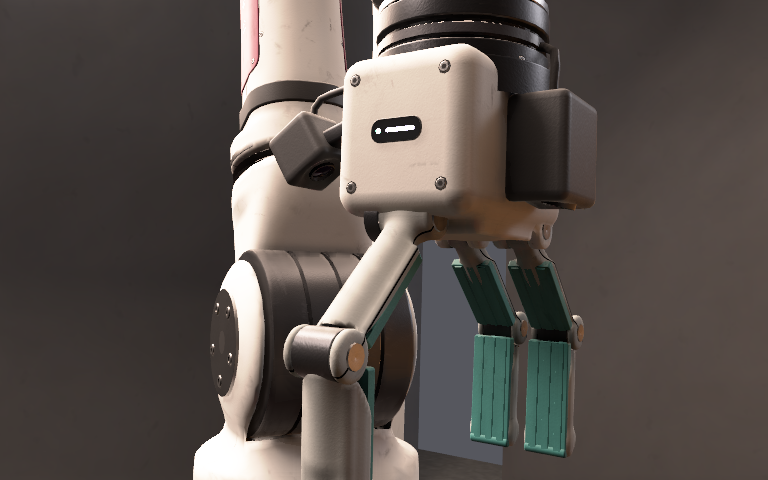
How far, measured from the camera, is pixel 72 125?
5.969ft

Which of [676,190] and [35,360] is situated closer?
[35,360]

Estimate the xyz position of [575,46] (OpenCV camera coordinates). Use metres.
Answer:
(0.701, -0.708, 2.505)

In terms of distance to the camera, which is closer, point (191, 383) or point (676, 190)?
point (191, 383)

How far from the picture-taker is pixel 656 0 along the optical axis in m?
2.35

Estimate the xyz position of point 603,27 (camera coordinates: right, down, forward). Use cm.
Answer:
(78.6, -76.1, 245.1)

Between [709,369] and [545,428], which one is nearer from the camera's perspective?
[545,428]

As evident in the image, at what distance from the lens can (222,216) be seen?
2.25 meters

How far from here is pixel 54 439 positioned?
69.89 inches

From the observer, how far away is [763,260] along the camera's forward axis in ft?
6.99

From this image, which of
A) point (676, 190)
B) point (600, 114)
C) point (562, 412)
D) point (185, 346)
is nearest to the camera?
point (562, 412)

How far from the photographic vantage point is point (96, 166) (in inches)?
73.90

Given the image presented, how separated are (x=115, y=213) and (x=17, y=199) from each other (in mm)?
276

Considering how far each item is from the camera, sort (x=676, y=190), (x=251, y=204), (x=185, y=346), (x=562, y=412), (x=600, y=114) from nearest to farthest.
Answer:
(x=562, y=412)
(x=251, y=204)
(x=185, y=346)
(x=676, y=190)
(x=600, y=114)

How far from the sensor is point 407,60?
8.60 inches

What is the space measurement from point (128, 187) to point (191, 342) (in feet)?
1.72

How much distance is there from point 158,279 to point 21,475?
0.62 m

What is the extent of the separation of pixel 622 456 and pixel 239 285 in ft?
7.36

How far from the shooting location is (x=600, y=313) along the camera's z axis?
2.40 m

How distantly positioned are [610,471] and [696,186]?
101.0 cm

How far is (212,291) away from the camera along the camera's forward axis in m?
2.22

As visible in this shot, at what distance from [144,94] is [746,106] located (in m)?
1.86

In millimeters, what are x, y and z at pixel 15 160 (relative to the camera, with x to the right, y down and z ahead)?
(-912, -197, 1694)
